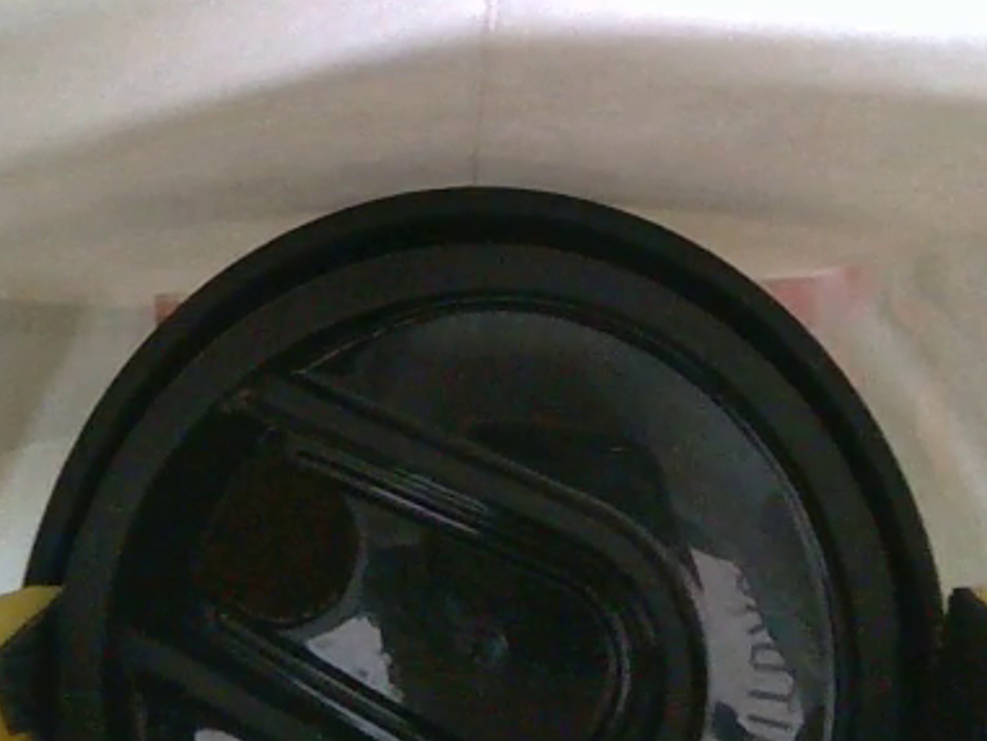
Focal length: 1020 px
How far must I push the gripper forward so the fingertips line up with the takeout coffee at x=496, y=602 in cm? roughly 1.0 centimeters
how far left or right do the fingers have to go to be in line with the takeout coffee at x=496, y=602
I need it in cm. left: 0.2 centimeters
